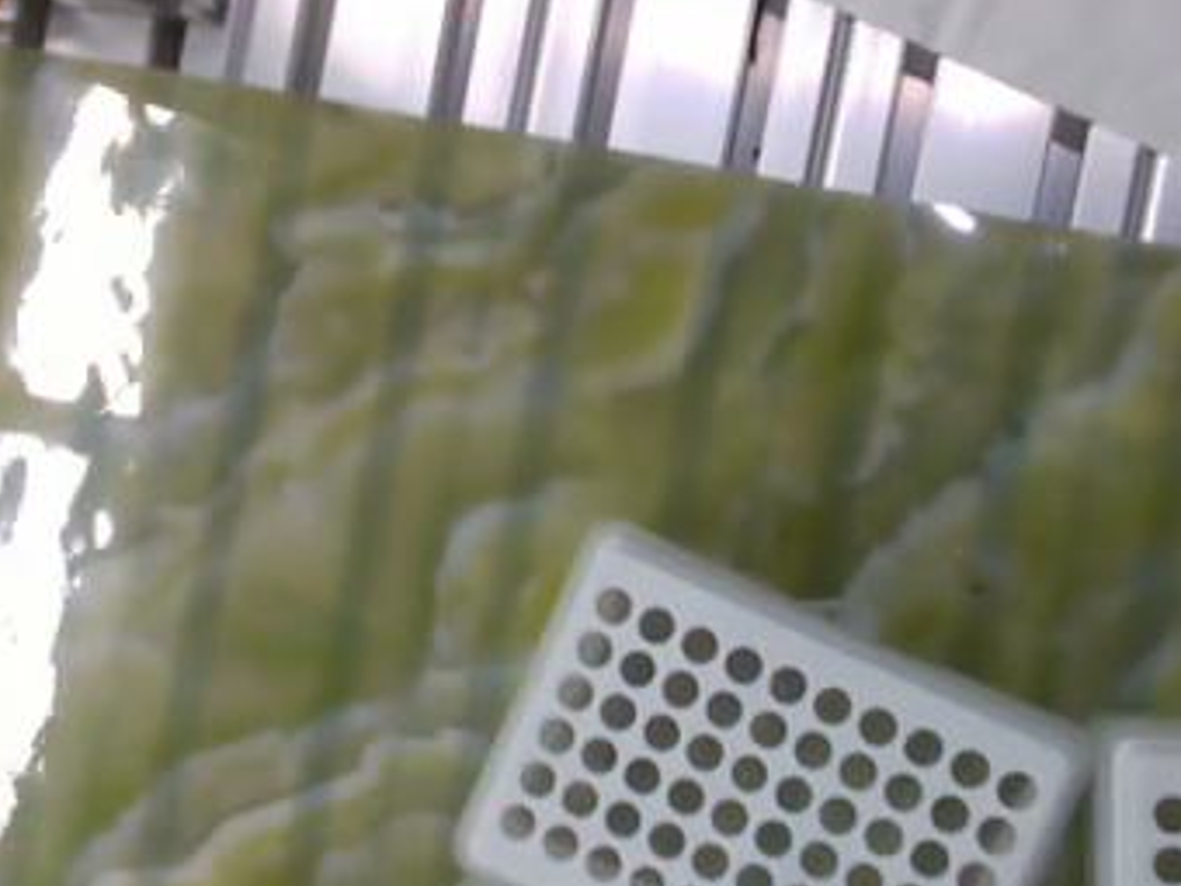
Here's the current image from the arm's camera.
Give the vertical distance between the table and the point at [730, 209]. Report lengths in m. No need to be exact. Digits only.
0.00
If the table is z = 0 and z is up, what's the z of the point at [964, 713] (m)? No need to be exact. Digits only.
0.06
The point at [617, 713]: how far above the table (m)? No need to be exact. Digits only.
0.05
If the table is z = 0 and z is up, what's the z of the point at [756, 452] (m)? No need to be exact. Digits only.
0.00
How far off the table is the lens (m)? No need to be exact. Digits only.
0.39
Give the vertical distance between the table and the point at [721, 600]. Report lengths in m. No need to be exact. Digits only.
0.06
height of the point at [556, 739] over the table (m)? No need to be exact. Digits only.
0.06
